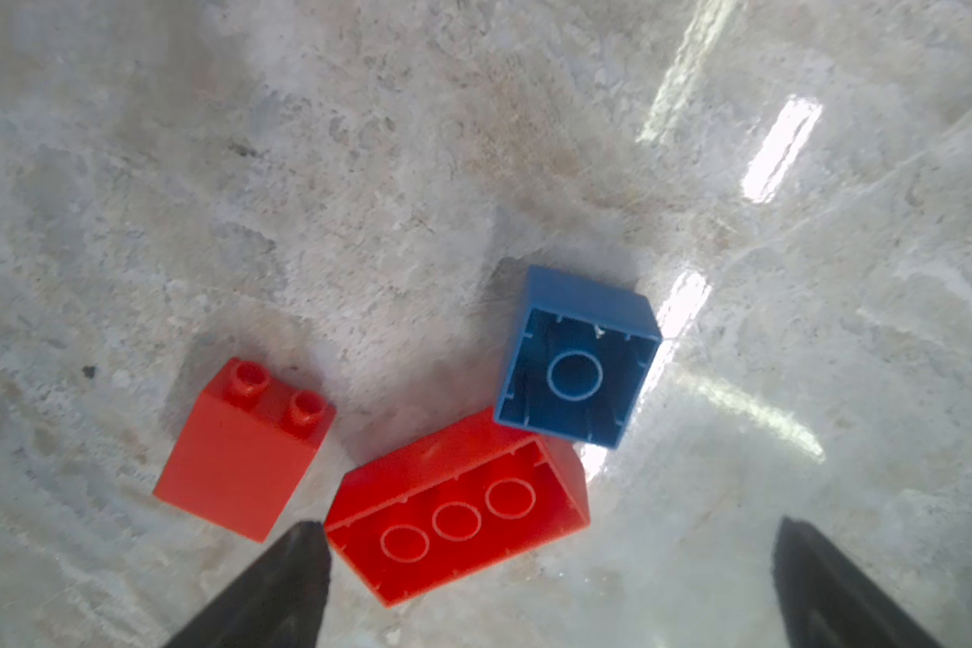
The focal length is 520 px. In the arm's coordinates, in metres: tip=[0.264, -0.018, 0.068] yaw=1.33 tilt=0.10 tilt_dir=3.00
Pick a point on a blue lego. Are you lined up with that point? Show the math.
Blue lego: pixel (588, 338)
Where the gripper would land: (547, 419)
Error right in the picture ≈ 0.010 m
Error up in the picture ≈ 0.019 m
Picture right, in the arm's axes = (cos(yaw), sin(yaw)) = (cos(1.33), sin(1.33)) = (0.238, 0.971)
Picture up, in the arm's axes = (-sin(yaw), cos(yaw)) = (-0.971, 0.238)
Move = error right × picture right + error up × picture up = 0.010 × (0.238, 0.971) + 0.019 × (-0.971, 0.238) = (-0.016, 0.014) m
Goal = tip + move = (0.264, -0.018) + (-0.016, 0.014) = (0.248, -0.004) m
Distance to move = √((-0.016)² + 0.014²) = 0.021 m
Lined up (within 0.02 m)? 0.021 ≥ 0.02, so no
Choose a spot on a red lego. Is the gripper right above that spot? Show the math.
Red lego: pixel (469, 497)
Where the gripper would land: (547, 419)
Error right in the picture ≈ -0.021 m
Error up in the picture ≈ -0.025 m
Picture right, in the arm's axes = (cos(yaw), sin(yaw)) = (cos(1.33), sin(1.33)) = (0.238, 0.971)
Picture up, in the arm's axes = (-sin(yaw), cos(yaw)) = (-0.971, 0.238)
Move = error right × picture right + error up × picture up = -0.021 × (0.238, 0.971) + (-0.025) × (-0.971, 0.238) = (0.019, -0.026) m
Goal = tip + move = (0.264, -0.018) + (0.019, -0.026) = (0.283, -0.044) m
Distance to move = √(0.019² + (-0.026)²) = 0.032 m
Lined up (within 0.02 m)? 0.032 ≥ 0.02, so no
